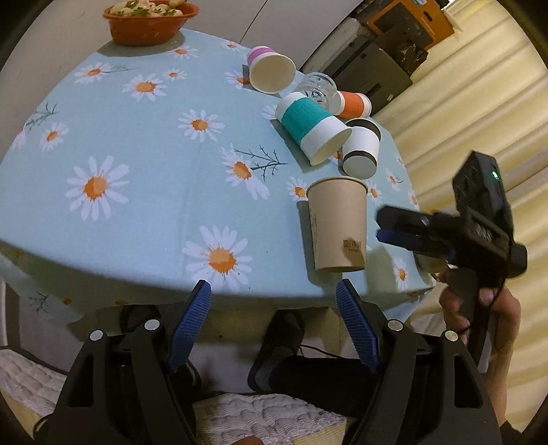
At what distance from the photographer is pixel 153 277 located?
13.9 cm

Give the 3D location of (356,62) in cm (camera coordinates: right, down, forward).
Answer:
(46.1, -94.4, 85.3)

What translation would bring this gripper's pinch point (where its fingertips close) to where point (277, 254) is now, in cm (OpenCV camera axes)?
(0.2, -1.0, 7.3)

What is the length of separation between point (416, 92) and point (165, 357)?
4.804 feet

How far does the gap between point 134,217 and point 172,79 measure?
0.685ft

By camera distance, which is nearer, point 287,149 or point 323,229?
point 323,229

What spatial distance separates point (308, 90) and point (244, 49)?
9.08 inches

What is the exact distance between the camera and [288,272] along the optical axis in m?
0.203

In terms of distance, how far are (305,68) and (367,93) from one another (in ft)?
1.933

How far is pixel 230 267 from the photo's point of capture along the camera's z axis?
0.573 feet

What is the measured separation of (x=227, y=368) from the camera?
489 millimetres

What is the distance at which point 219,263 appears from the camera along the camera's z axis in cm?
17.1

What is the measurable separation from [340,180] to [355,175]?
0.471 feet

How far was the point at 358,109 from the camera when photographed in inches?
14.37

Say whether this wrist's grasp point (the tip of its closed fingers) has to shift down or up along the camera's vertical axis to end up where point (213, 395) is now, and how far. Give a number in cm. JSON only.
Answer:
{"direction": "down", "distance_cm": 33.6}

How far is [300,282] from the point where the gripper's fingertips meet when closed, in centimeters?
8.2

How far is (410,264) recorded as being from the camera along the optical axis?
1.129ft

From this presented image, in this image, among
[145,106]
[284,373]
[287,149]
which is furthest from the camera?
[284,373]

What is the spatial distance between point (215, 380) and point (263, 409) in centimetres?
22.7

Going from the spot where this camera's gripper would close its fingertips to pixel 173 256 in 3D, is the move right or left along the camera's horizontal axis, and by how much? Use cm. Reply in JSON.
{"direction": "left", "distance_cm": 8.0}

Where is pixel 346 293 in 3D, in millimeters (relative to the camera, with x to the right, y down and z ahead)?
(35, 31, 95)

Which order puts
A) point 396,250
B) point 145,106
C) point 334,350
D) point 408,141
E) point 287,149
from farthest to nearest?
point 408,141
point 334,350
point 396,250
point 287,149
point 145,106

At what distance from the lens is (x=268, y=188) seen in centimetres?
22.7

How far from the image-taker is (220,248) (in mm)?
176

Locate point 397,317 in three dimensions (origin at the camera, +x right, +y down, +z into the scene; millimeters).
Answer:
(314, 227, 440)

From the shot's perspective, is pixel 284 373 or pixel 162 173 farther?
pixel 284 373

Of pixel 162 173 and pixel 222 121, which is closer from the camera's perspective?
pixel 162 173
